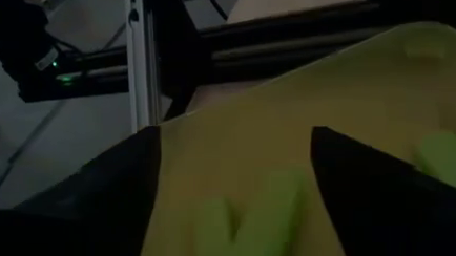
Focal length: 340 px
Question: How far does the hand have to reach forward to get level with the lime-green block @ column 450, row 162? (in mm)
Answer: I'd say 39 millimeters.

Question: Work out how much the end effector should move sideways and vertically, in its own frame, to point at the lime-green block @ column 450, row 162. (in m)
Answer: The gripper should go 0.103 meters to the right and 0.035 meters down.

